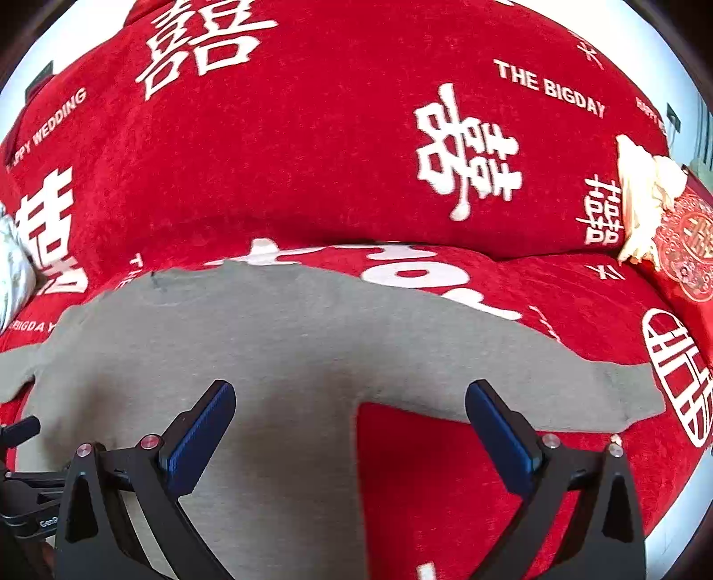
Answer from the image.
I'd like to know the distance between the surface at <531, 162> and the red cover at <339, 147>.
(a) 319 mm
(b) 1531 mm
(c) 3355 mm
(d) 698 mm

(a) 319 mm

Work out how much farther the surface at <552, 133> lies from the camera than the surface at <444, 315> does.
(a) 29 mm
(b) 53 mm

(b) 53 mm

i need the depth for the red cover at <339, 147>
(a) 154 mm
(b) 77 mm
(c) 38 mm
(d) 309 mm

(d) 309 mm

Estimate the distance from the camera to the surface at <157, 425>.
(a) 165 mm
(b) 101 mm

(a) 165 mm

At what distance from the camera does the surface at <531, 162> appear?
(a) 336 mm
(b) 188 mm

(a) 336 mm

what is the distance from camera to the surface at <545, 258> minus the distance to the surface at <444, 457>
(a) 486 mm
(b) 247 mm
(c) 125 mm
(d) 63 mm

(b) 247 mm

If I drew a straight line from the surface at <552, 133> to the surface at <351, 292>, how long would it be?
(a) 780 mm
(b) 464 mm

(b) 464 mm

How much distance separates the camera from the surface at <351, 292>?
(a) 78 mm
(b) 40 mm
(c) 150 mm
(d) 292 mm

(d) 292 mm

